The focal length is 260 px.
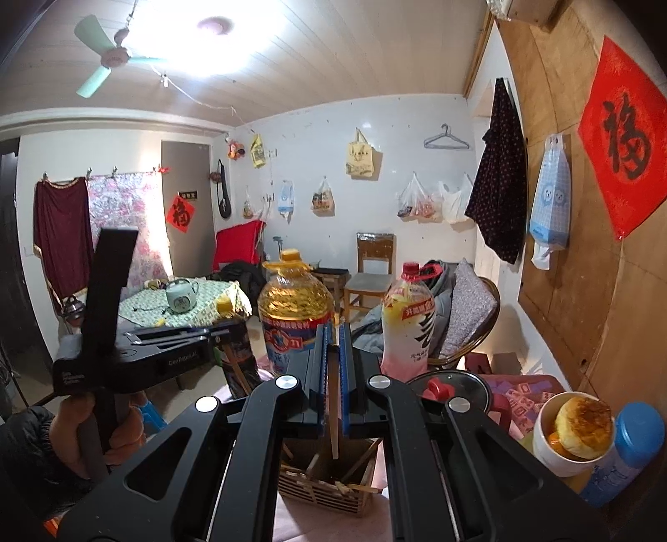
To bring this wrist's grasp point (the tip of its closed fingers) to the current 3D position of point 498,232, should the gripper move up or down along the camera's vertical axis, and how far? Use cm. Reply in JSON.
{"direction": "up", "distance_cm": 18.6}

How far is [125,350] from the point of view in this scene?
109 mm

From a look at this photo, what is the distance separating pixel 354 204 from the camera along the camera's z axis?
8.121 ft

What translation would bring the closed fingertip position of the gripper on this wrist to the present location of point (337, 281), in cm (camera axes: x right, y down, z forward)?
(3.4, 10.1, 236.7)

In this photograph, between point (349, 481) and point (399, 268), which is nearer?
point (349, 481)

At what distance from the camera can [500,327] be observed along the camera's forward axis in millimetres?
1196

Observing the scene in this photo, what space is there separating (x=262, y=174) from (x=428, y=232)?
191.9 centimetres

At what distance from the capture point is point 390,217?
238.8 centimetres

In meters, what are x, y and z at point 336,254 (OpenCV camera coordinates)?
(0.020, -0.131, 2.695)

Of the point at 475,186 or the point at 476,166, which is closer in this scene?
the point at 475,186

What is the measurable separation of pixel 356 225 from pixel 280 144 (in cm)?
123.8

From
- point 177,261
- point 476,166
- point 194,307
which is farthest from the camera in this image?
point 177,261

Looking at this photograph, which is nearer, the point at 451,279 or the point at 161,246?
the point at 451,279

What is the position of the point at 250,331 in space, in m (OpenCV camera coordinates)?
(-0.821, 0.631, 2.377)

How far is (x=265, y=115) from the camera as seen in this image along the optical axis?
2.445 metres

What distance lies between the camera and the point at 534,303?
0.778 meters

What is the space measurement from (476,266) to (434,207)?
0.674 metres

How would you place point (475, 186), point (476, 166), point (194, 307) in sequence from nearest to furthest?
point (475, 186), point (194, 307), point (476, 166)

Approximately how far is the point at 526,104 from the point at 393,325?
3.437 ft

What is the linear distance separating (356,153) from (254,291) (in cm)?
162.1

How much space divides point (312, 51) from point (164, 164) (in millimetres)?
1947

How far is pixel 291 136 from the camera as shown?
249.8 cm

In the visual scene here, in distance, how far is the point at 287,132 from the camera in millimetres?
2498

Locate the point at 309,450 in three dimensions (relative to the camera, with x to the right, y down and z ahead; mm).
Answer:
(-36, 259, 294)

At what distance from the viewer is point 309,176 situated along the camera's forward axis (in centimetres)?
255.5

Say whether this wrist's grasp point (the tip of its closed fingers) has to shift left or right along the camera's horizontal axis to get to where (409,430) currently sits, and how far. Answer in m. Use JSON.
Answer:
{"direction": "right", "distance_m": 0.019}

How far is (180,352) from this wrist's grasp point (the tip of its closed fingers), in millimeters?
98
